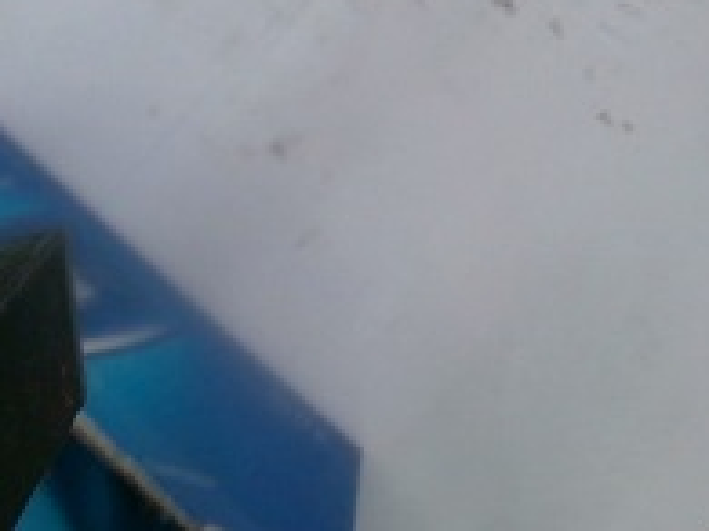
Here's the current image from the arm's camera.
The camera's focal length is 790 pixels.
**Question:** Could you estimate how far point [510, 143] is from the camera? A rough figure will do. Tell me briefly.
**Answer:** 34 cm.

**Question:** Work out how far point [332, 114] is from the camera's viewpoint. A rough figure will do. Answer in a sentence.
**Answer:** It's about 34 cm away.

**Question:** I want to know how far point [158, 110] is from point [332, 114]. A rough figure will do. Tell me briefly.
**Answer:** Looks like 8 cm.

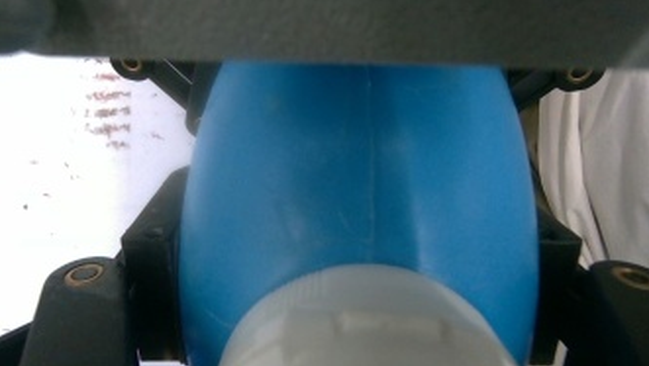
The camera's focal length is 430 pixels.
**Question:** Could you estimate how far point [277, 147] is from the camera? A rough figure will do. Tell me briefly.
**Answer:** 7 cm.

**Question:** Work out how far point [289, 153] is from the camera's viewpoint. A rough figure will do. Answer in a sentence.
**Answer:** It's about 7 cm away.

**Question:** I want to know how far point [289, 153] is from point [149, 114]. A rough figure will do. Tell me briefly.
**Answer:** Looks like 24 cm.

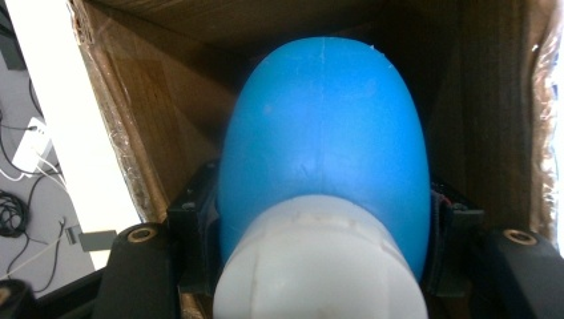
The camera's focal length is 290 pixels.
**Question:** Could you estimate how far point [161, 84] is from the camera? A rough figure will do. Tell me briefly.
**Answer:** 9 cm.

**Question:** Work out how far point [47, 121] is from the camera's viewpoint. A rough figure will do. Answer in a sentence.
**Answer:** It's about 28 cm away.

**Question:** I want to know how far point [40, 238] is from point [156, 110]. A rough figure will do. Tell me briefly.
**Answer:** Looks like 146 cm.

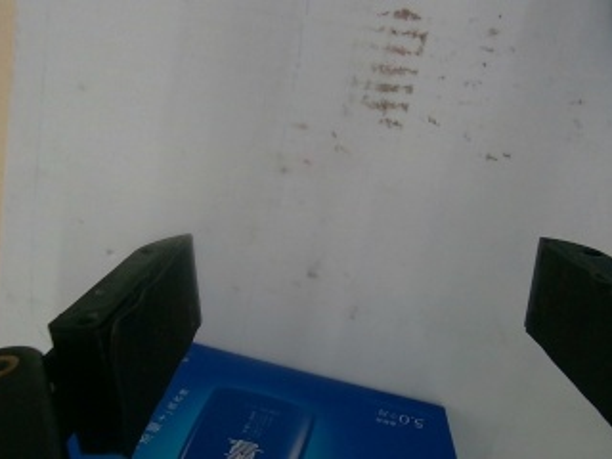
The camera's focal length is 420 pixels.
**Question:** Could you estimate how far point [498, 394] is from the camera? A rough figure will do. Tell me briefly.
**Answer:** 29 cm.

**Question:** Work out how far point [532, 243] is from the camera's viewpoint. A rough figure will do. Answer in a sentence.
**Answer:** It's about 27 cm away.

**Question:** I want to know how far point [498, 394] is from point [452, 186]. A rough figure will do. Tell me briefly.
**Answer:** Looks like 16 cm.

